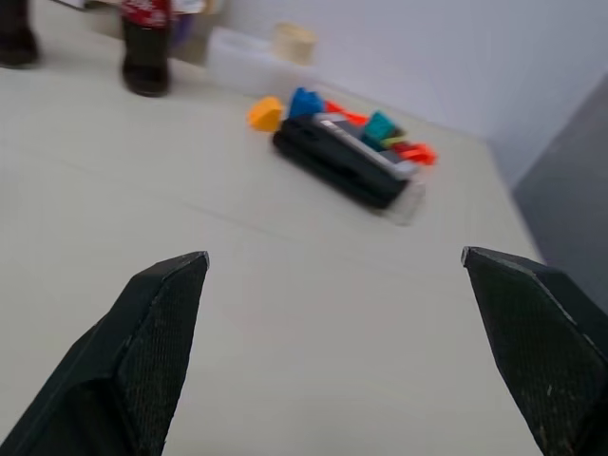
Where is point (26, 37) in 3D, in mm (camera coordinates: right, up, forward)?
(-292, 205, 393)

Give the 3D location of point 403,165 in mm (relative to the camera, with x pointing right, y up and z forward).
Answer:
(121, 74, 436)

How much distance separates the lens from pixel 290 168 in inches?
16.07

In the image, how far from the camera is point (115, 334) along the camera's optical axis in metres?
0.062

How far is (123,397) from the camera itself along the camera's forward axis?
5.8cm

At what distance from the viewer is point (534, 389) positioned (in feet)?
0.237

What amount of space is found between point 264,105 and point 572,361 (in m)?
0.437

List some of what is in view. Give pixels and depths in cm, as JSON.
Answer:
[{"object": "black tray", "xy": [344, 162], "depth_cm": 39.5}]

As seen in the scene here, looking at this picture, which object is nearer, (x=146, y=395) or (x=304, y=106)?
(x=146, y=395)

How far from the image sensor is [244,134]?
0.432 meters

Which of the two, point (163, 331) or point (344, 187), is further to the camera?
point (344, 187)

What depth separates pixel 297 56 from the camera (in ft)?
1.664

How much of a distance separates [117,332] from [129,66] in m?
0.441

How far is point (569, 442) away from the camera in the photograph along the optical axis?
63 mm

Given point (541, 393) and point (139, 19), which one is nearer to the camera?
point (541, 393)

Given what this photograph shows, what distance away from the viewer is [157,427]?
6.9 centimetres

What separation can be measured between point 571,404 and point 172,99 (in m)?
0.464

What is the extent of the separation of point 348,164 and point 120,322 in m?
0.350
